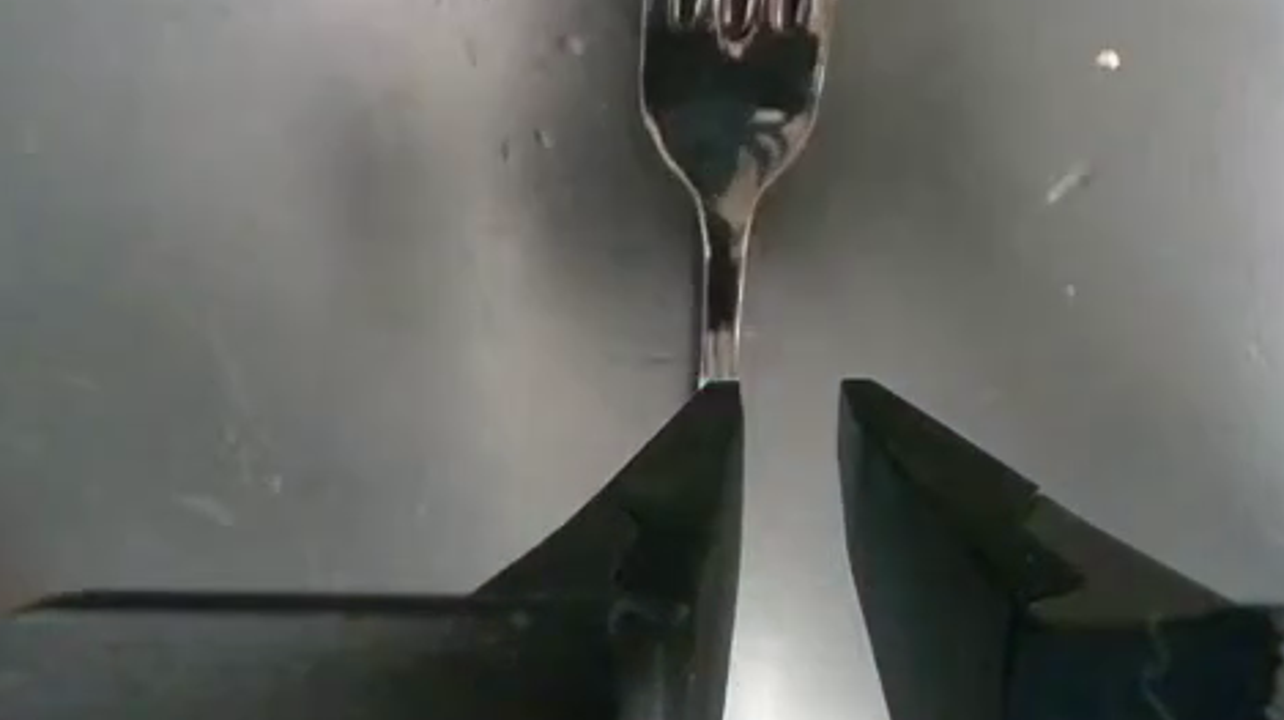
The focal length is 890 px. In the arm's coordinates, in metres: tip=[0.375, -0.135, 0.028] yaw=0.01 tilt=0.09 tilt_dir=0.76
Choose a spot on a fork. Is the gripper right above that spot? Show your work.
Fork: at (735, 31)
Where the gripper would land: (754, 325)
Error right in the image ≈ -0.004 m
Error up in the image ≈ 0.045 m
Image right, in the arm's axes = (cos(yaw), sin(yaw)) = (cos(0.01), sin(0.01)) = (1.000, 0.010)
Image up, in the arm's axes = (-sin(yaw), cos(yaw)) = (-0.010, 1.000)
Move = error right * image right + error up * image up = -0.004 * (1.000, 0.010) + 0.045 * (-0.010, 1.000) = (-0.004, 0.045) m
Goal = tip + move = (0.375, -0.135) + (-0.004, 0.045) = (0.371, -0.090) m
Length of the move = sqrt((-0.004)^2 + 0.045^2) = 0.045 m
Lined up (within 0.02 m)? 0.045 >= 0.02, so no
